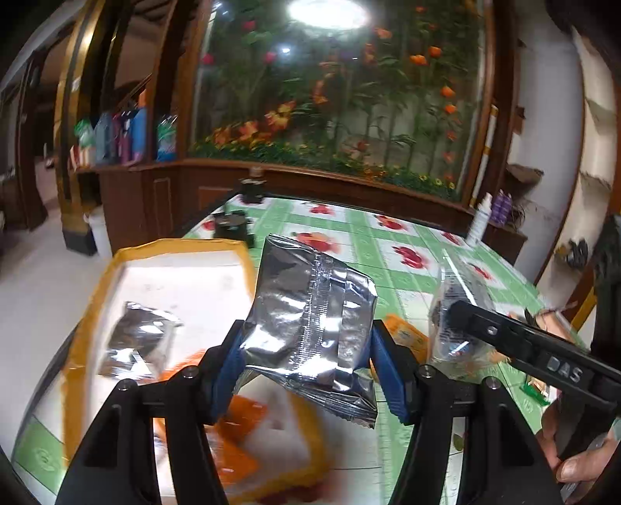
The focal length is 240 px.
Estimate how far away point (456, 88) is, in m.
0.977
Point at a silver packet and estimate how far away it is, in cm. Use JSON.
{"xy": [307, 326], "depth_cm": 10.3}
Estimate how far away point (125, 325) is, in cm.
17.6
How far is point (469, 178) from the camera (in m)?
1.226
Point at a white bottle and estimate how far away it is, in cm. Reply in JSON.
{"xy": [481, 218], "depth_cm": 57.5}
